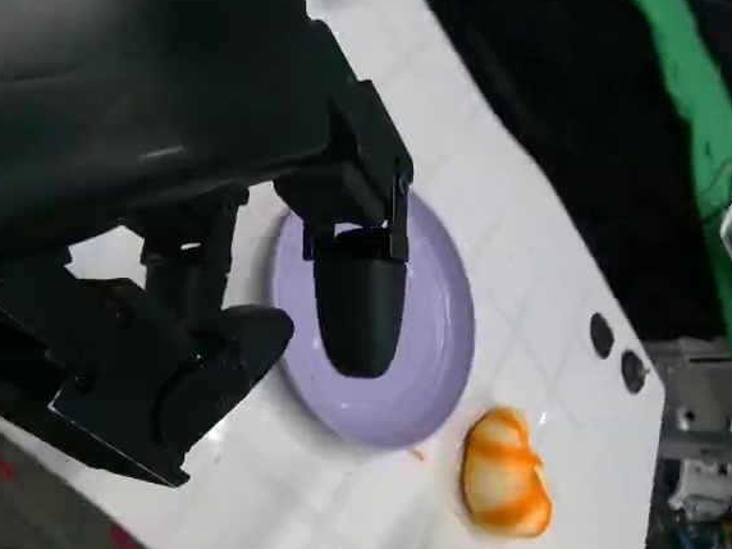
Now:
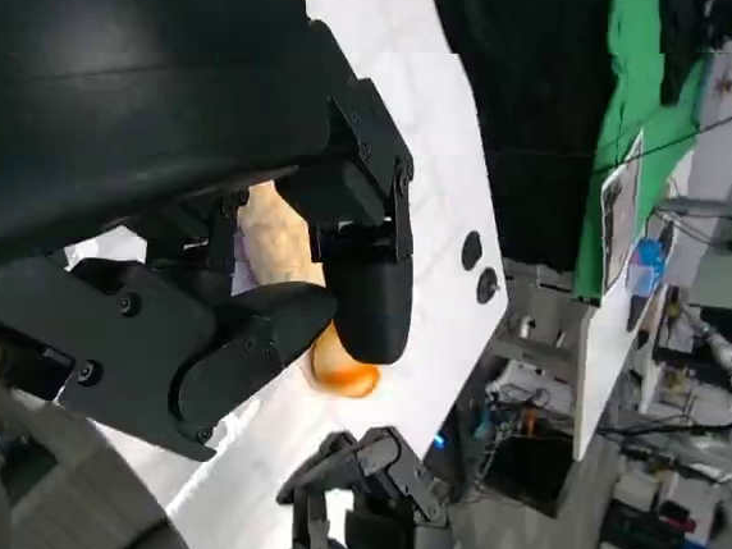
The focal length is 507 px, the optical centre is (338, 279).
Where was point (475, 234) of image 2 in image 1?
[600, 317]
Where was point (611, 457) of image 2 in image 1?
out of view
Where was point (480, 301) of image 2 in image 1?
[631, 390]
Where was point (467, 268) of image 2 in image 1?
[603, 354]
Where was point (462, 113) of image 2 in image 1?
[541, 195]
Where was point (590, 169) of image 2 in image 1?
[698, 220]
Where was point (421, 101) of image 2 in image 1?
[497, 192]
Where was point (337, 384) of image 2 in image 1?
[501, 523]
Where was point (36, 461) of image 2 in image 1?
out of view
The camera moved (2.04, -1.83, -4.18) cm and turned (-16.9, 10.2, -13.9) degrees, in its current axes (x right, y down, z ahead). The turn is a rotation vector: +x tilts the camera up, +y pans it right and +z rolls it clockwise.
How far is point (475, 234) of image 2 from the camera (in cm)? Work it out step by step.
Match in image 1: (600, 317)
Lens distortion: small
Corrected for the turn = (600, 317) rotated by (16.9, -10.2, 13.9) degrees = (498, 217)
Shift in x = 498 - 475 = 23 px
Pixels from centre = 498 - 338 = 160 px
Depth = (focal length * move right - pixels from centre * move ahead) / shift = (507 * 2.04 - 160 * (-4.18)) / 23 = (1034.28 - (-668.8)) / 23 = 1703.08 / 23 = 74.0 cm
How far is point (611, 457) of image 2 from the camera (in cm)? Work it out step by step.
Match in image 1: out of view, so can't triangulate
Estimated depth ~ 371.8 cm
